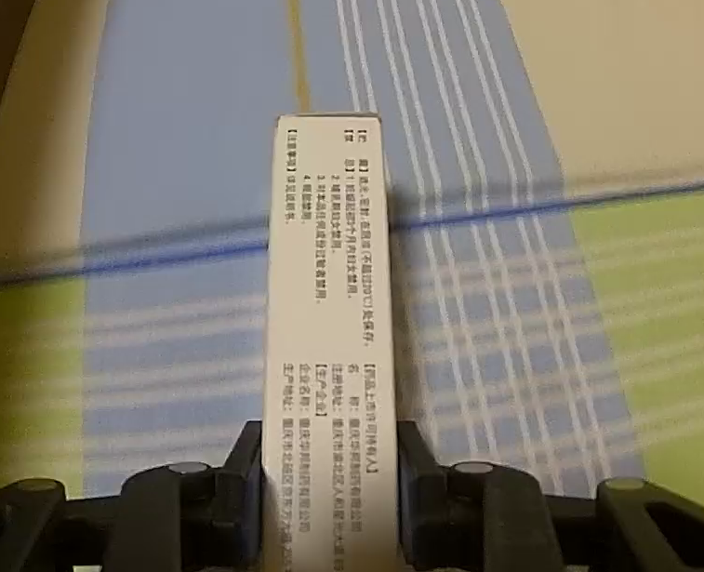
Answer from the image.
[INFO] the spot at pixel (530,47) depth from viewpoint: 23cm
[INFO] farther object (the spot at pixel (273,479) | the spot at pixel (593,196)): The spot at pixel (593,196)
[INFO] the spot at pixel (59,303) z distance from camera: 18cm
[INFO] point-to-point distance the spot at pixel (554,336)–the spot at pixel (329,280): 7cm
[INFO] the spot at pixel (554,336) observed depth: 18cm
[INFO] closest to lens, the spot at pixel (460,288) or the spot at pixel (329,280): The spot at pixel (329,280)
[INFO] 3D dist the spot at pixel (460,288) to the spot at pixel (530,47): 10cm
[INFO] 3D distance between the spot at pixel (593,196) and the spot at pixel (59,303): 16cm
